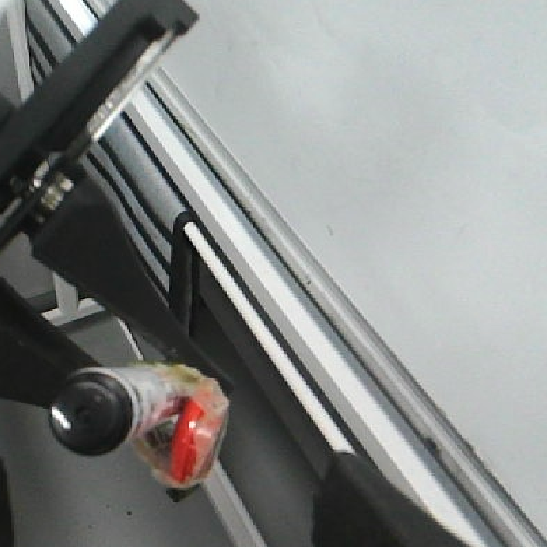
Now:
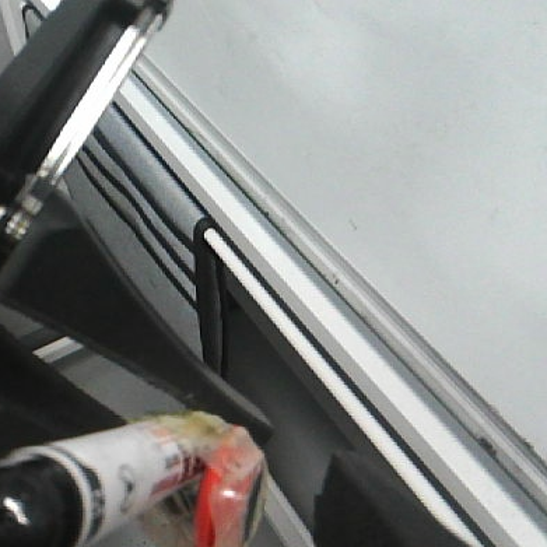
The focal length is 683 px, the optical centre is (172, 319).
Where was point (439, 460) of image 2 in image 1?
[387, 458]
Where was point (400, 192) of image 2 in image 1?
[378, 204]
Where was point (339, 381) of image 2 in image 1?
[300, 378]
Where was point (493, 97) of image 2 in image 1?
[471, 125]
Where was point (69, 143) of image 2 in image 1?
moved
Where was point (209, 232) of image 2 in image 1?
[188, 226]
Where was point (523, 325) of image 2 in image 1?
[477, 336]
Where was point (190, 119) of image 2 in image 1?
[184, 114]
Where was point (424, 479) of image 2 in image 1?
hidden
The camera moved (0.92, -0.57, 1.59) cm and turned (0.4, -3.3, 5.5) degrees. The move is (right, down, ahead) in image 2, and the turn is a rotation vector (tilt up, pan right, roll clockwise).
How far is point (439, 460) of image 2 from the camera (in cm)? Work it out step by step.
Match in image 1: (387, 458)
Lens distortion: small
With the camera's turn undone = (387, 458) rotated by (-0.4, 3.3, -5.5) degrees = (444, 442)
Disparity in y = 442 - 460 = -18 px
Pixels from centre = 442 - 319 = 123 px
Depth = (focal length * move down - pixels from centre * move ahead) / disparity = (683 * (-0.57) - 123 * 1.59) / (-18) = (-389.31 - 195.57) / (-18) = -584.88 / (-18) = 32.5 cm
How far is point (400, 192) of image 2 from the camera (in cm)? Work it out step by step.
Match in image 1: (378, 204)
Lens distortion: small
With the camera's turn undone = (378, 204) rotated by (-0.4, 3.3, -5.5) degrees = (409, 185)
Disparity in x = 409 - 400 = 9 px, too small to triangulate
Estimated depth ≈ 27.3 cm
